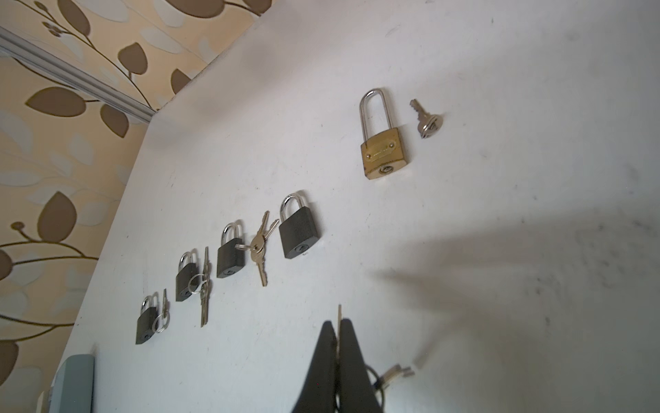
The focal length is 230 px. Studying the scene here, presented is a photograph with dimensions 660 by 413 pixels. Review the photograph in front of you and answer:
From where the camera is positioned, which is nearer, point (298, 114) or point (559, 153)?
point (559, 153)

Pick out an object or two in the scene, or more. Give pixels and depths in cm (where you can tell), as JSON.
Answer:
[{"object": "keyway", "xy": [303, 248], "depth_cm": 18.5}, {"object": "key", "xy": [338, 312]}]

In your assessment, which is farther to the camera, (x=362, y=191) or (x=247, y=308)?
(x=247, y=308)

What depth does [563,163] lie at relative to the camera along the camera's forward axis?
0.113 m

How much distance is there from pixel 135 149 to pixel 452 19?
86.3 cm

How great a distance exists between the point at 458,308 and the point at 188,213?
0.360 metres

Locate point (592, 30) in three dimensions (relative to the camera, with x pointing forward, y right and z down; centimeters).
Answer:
(12.3, 13.5, -8.5)

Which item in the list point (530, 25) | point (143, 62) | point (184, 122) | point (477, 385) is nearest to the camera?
point (477, 385)

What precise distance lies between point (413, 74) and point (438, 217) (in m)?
0.111

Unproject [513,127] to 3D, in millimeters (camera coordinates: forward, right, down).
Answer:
(130, 98, -38)

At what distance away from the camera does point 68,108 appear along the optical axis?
59.1 cm

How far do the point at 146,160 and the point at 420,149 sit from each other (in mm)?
670

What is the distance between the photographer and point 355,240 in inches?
6.51

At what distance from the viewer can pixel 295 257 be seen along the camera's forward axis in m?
0.193

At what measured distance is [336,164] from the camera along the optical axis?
0.199m

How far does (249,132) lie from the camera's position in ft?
1.005

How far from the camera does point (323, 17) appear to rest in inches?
11.41

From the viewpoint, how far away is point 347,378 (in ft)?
0.214
